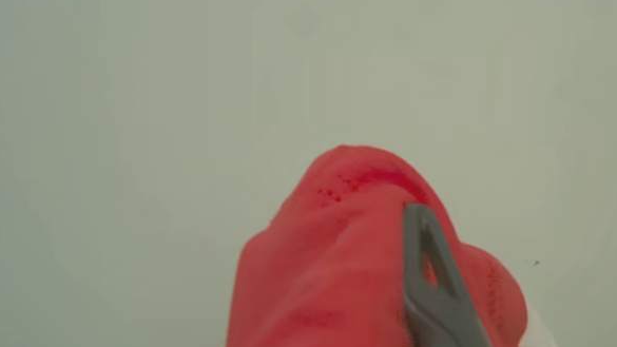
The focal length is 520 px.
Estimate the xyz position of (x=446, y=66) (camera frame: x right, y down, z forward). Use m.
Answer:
(0.120, -0.095, 0.446)

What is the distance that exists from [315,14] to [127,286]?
10.80 inches

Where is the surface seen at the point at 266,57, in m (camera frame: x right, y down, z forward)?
(-0.032, -0.093, 0.436)

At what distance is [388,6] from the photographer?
43.3 cm

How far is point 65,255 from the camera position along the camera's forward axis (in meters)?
0.456

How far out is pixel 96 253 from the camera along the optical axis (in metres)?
0.457

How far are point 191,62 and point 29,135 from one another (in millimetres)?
131

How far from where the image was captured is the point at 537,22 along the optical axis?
1.437 feet

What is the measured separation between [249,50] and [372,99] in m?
0.107

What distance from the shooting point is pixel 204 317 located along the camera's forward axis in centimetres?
47.3

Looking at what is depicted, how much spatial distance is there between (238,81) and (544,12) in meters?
0.271

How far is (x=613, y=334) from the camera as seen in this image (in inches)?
19.72

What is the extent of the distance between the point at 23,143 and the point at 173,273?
0.147m

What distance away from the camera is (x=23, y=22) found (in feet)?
1.364

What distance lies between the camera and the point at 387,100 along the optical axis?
1.478 feet

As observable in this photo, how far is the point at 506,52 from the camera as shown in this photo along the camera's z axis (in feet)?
1.461

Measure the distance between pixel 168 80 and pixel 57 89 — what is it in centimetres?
7.8

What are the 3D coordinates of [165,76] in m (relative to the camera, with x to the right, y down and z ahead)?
(-0.106, -0.073, 0.429)
